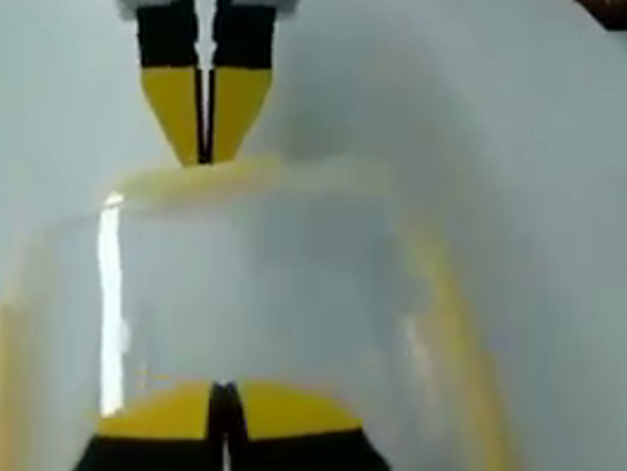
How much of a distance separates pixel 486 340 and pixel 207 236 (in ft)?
0.490

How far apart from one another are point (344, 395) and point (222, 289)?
0.255ft

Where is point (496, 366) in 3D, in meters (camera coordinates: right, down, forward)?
(0.087, 0.064, 0.224)

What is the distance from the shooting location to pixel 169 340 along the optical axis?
0.738 ft

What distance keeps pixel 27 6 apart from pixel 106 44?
129 millimetres

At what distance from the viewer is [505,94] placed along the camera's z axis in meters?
0.323

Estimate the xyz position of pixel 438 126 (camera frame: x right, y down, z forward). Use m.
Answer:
(0.079, -0.065, 0.305)

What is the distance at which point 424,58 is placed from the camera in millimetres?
341

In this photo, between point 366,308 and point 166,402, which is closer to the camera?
point 166,402

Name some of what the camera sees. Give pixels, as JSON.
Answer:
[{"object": "clear storage box", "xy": [246, 294]}]

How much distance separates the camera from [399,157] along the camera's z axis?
291 millimetres

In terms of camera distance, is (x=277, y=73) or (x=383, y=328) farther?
(x=277, y=73)

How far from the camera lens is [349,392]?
0.711ft

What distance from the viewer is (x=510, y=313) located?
238mm

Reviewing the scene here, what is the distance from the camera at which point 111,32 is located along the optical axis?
1.162ft

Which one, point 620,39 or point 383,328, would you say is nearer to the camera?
point 383,328

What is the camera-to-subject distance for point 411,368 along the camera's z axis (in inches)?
8.80

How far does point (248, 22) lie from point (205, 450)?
0.143 meters
